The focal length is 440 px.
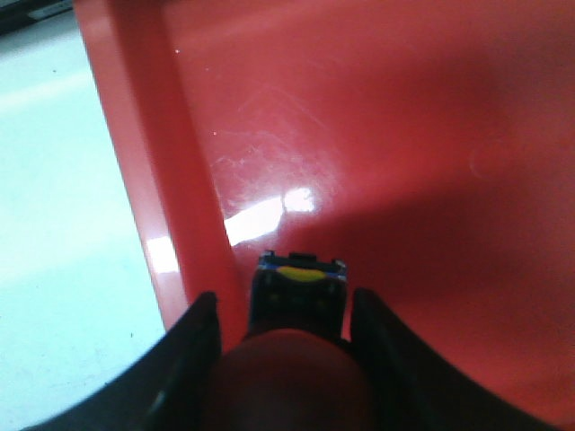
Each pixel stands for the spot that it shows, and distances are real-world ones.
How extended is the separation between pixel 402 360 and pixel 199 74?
0.15 meters

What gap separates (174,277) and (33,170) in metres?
0.09

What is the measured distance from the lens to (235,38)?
0.610 ft

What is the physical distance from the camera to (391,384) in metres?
0.09

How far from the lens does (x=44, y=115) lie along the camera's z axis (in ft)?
0.65

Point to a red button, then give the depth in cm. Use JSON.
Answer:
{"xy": [292, 368], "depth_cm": 8.3}

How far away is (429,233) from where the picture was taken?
0.599ft

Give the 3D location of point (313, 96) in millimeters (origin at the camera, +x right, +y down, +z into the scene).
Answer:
(12, -45, 185)

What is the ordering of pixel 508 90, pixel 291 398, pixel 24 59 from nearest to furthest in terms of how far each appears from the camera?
pixel 291 398 < pixel 508 90 < pixel 24 59

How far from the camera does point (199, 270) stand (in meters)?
0.17

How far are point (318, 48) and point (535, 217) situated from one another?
0.363ft

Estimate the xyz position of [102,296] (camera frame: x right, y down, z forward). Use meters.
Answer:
(-0.083, 0.042, 0.202)

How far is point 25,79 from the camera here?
0.653 ft

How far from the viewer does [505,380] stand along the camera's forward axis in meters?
0.18

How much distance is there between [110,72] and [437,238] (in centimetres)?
14.3

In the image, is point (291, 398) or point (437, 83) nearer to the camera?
point (291, 398)

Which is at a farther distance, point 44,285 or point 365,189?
point 44,285

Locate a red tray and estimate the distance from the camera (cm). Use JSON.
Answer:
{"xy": [403, 135], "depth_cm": 18.1}

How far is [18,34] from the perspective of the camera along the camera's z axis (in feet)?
0.65
